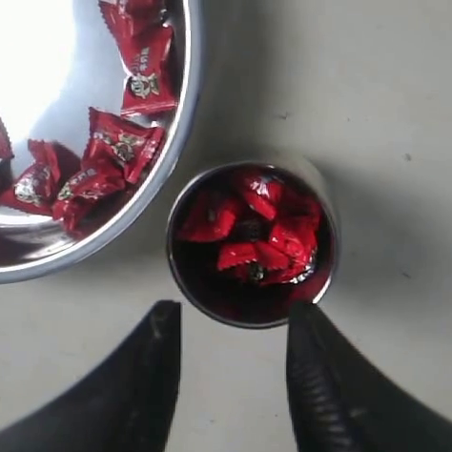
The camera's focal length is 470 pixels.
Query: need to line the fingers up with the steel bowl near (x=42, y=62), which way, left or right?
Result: left
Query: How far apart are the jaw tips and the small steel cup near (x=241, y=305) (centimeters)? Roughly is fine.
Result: 7 cm
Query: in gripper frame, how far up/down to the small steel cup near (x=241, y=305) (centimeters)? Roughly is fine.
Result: 3 cm down
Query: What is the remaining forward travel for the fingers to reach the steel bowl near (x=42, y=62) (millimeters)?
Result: 162 mm
